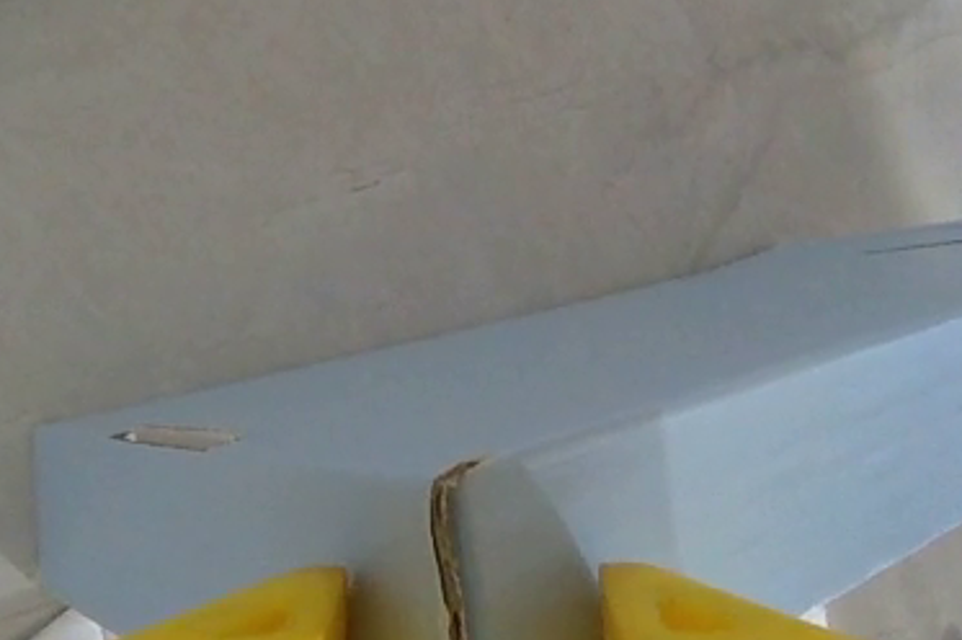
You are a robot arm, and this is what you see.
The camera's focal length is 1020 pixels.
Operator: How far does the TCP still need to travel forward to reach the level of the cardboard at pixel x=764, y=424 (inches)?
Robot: 0.9 in.
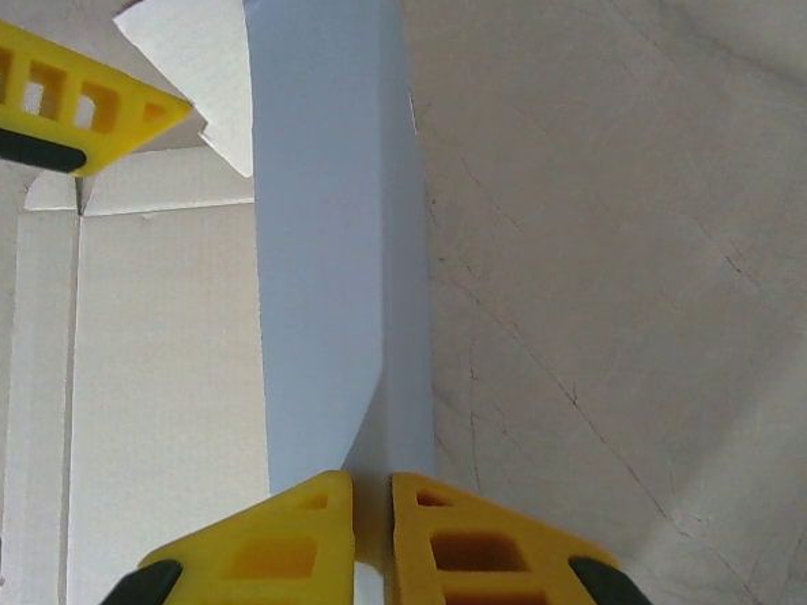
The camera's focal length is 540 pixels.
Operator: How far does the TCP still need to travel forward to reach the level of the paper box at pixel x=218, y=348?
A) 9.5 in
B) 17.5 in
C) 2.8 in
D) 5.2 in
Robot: D)
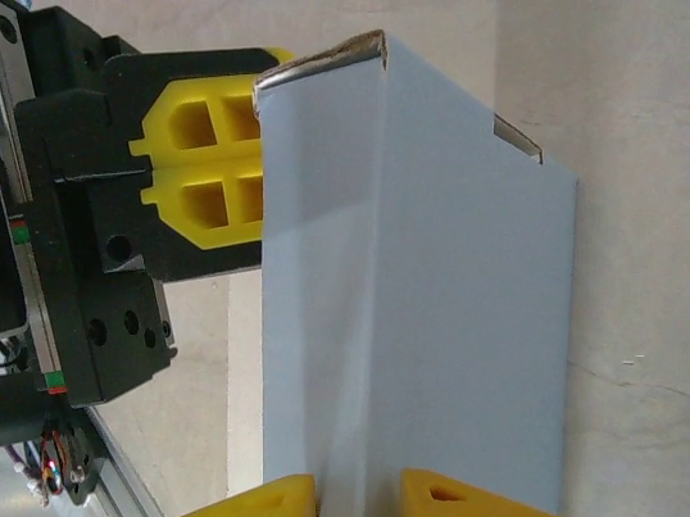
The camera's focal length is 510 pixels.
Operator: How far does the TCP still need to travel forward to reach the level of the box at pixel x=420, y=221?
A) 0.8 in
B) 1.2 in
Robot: B)
